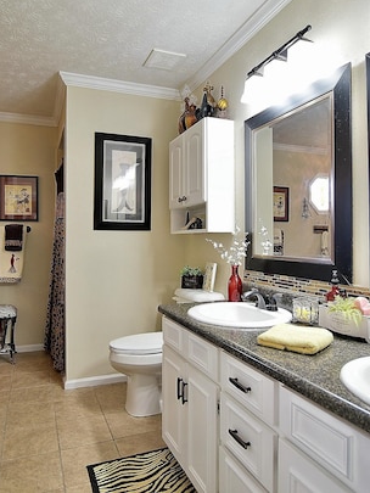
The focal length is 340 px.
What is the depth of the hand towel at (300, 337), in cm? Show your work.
Edge pixels: (259, 334), (331, 344)
Real size ≈ 24.5 cm
Size in the image = sqrt((331 - 259)^2 + (344 - 334)^2) = 73 px
Depth = focal length * real size / size in the image = 340 * 24.5 / 73 = 114.1 cm
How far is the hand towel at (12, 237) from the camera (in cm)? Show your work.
Edge pixels: (14, 223), (14, 251)
Real size ≈ 29.4 cm
Size in the image = 251 - 223 = 28 px
Depth = focal length * real size / size in the image = 340 * 29.4 / 28 = 357.0 cm
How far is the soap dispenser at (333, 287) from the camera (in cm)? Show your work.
Edge pixels: (336, 269), (327, 302)
Real size ≈ 14.9 cm
Size in the image = sqrt((336 - 327)^2 + (302 - 269)^2) = 34 px
Depth = focal length * real size / size in the image = 340 * 14.9 / 34 = 149.0 cm
